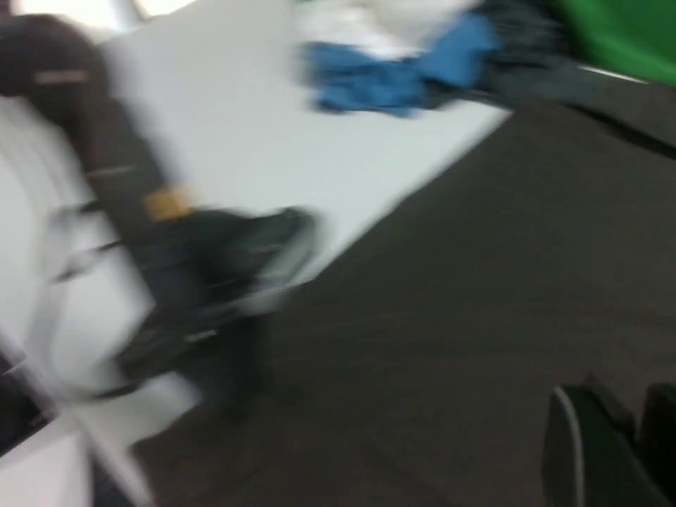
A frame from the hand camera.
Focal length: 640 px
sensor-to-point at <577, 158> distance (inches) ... 23.0
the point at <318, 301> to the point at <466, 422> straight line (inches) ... 6.3
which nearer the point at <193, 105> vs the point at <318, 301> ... point at <318, 301>
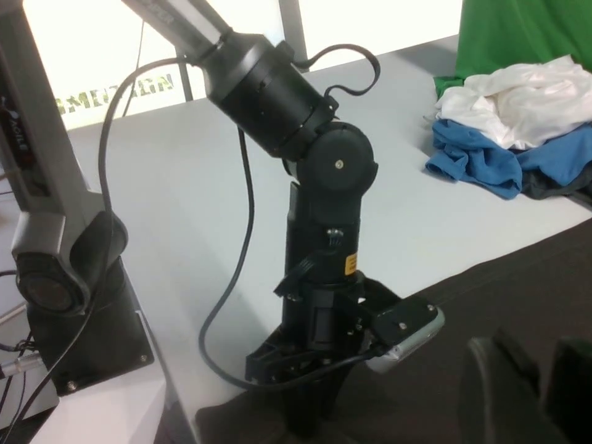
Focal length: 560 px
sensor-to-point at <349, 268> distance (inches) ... 15.3
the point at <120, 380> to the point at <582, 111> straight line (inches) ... 23.5
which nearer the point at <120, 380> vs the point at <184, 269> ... point at <120, 380>
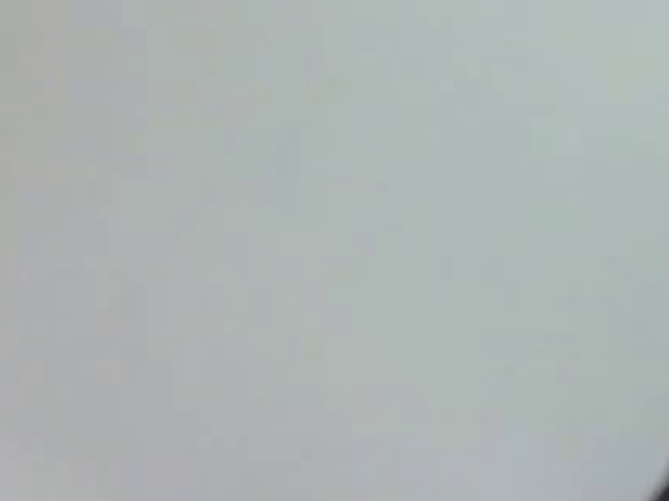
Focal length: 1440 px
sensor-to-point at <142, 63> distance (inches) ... 25.7
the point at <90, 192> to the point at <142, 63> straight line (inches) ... 2.4
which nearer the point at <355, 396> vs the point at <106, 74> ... point at <355, 396>
